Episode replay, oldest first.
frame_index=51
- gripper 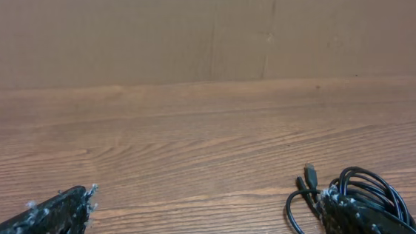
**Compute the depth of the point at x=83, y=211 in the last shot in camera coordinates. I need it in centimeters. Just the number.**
9.3

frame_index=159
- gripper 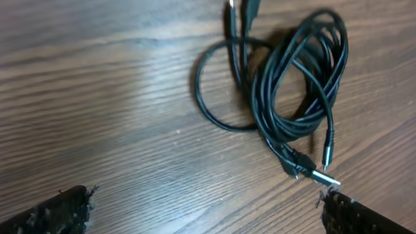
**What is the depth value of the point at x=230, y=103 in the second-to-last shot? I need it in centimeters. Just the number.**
52.6

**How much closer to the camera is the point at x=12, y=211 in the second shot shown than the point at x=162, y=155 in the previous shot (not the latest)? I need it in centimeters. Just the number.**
20.0

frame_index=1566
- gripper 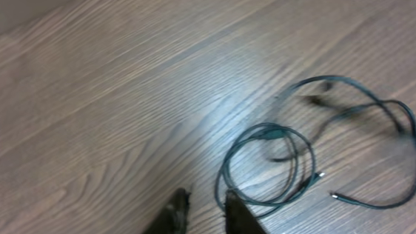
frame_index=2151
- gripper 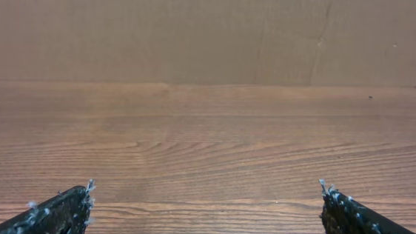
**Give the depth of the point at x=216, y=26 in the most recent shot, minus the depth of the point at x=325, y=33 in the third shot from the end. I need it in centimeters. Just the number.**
32.7

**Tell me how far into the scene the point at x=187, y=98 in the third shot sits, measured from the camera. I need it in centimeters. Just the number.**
35.4

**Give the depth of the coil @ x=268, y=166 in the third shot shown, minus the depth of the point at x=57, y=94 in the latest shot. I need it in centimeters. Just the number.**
-20.3

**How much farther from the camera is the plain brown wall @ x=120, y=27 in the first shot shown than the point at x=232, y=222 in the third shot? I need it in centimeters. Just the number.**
45.6

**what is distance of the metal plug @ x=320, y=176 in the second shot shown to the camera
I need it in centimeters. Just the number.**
24.2

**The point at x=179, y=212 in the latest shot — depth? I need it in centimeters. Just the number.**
28.5

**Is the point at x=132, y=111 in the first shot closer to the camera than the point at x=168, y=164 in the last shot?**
No.

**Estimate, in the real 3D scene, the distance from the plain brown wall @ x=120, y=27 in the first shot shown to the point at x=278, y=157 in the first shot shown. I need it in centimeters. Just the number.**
42.7

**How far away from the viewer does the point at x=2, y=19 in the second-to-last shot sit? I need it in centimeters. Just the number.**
34.5

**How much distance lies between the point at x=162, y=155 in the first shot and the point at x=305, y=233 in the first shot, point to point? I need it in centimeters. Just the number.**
22.0

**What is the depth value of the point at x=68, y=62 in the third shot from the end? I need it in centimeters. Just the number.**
16.6

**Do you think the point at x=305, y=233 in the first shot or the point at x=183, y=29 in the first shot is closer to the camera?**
point at x=305, y=233 in the first shot

